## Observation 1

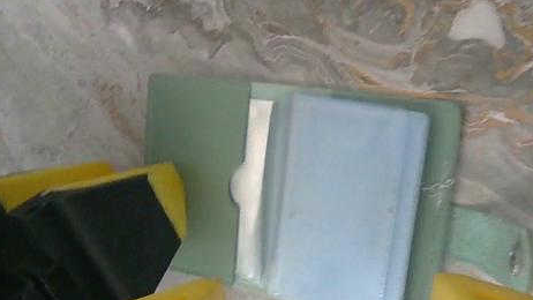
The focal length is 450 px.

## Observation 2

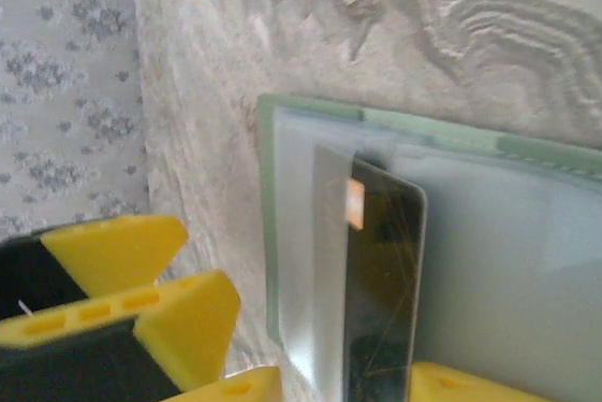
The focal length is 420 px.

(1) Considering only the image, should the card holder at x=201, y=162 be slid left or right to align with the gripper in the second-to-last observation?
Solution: right
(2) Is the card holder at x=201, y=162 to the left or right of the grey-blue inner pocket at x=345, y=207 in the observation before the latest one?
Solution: left
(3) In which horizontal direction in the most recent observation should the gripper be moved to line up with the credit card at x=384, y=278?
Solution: right
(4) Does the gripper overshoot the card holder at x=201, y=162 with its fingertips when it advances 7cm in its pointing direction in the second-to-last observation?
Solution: no
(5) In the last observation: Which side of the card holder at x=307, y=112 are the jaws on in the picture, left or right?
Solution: right
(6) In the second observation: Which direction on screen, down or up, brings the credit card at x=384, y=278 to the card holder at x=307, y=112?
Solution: up
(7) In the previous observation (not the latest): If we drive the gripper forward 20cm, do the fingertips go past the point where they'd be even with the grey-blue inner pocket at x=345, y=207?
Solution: yes
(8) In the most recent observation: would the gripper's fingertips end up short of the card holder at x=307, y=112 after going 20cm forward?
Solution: no
